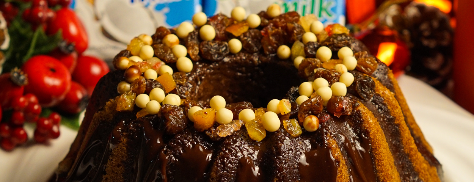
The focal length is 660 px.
Q: Not the length, the width: how wide is the raisin seen at (214, 49), in centimetres?
A: 1.0 centimeters.
Q: real length of the raisin seen at (214, 49), in centimetres?
A: 1.4 centimeters.
Q: How far away from the viewer does the raisin seen at (214, 49) sit, in centimetres?
A: 31.0 centimeters.
